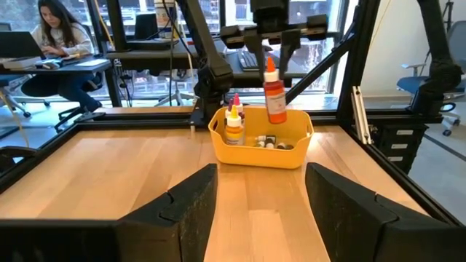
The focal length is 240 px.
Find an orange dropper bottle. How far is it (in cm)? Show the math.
Position in the image: (276, 100)
Edges: (271, 57), (277, 123)
Span in pixels = √((277 - 271)² + (123 - 57)²) = 66 px
Actual span ≈ 11.7 cm
Depth = focal length × actual span / span in pixels = 240 × 11.7 / 66 = 42.5 cm
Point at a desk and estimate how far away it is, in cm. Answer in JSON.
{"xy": [73, 66], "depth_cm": 165.7}
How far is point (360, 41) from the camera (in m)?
0.552
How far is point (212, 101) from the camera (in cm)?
61.1
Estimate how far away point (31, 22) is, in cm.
263.7
